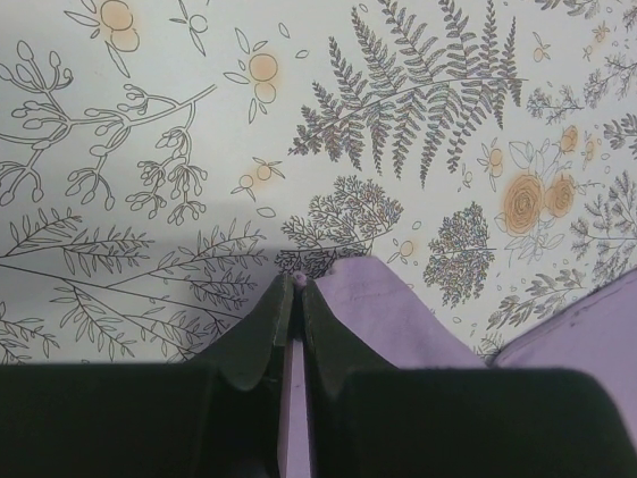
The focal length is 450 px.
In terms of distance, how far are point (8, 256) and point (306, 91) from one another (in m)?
0.13

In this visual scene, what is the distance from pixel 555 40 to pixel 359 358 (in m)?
0.27

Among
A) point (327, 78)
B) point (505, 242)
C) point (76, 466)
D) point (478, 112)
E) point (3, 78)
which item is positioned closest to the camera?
point (76, 466)

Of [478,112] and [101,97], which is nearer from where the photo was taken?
[101,97]

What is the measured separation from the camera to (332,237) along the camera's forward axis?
218 millimetres

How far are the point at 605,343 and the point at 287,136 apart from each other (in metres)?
0.34

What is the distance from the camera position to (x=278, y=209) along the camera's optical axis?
0.655ft

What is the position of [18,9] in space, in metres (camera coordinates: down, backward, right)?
(-0.073, -0.136, -0.096)

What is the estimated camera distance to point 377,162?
0.730 ft

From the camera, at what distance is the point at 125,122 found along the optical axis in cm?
15.9

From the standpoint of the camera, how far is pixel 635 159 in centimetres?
35.0

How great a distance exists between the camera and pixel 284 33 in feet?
0.60

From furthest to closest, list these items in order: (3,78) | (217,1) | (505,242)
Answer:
(505,242), (217,1), (3,78)

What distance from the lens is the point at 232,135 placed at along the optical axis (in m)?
0.18

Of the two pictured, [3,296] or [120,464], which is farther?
[3,296]

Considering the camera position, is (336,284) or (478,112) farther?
(478,112)

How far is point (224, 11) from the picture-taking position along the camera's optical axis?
16.9 centimetres

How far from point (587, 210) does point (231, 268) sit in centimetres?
27.3

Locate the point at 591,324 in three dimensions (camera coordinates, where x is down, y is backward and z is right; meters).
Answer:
(0.068, -0.362, 0.217)

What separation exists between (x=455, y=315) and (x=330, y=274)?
0.10 meters

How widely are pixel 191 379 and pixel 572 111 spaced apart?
12.96 inches

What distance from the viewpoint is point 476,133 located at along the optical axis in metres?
0.25

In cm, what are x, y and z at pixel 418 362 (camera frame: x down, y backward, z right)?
(6.9, -25.1, 5.5)
